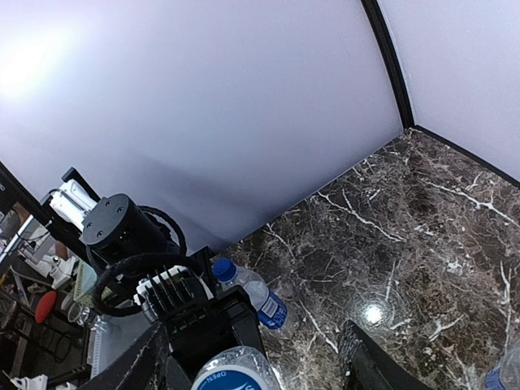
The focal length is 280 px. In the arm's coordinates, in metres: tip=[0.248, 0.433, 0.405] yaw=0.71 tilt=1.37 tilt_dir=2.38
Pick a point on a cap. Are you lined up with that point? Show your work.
Cap: at (233, 379)
Going straight down, the gripper lands: below the image
Gap right in the image: about -0.007 m
Gap up in the image: about -0.017 m (measured in the arm's xy plane; from this camera angle, the point appears above the landing spot)
Image right, in the arm's axes = (cos(yaw), sin(yaw)) = (cos(0.71), sin(0.71)) = (0.758, 0.652)
Image up, in the arm's axes = (-sin(yaw), cos(yaw)) = (-0.652, 0.758)
Move = gap right * image right + gap up * image up = -0.007 * (0.758, 0.652) + (-0.017) * (-0.652, 0.758) = (0.006, -0.017) m
New position = tip + move = (0.248, 0.433) + (0.006, -0.017) = (0.254, 0.416) m
Length of the move = sqrt(0.006^2 + (-0.017)^2) = 0.018 m
Lined up (within 0.02 m)? 0.018 < 0.02, so yes
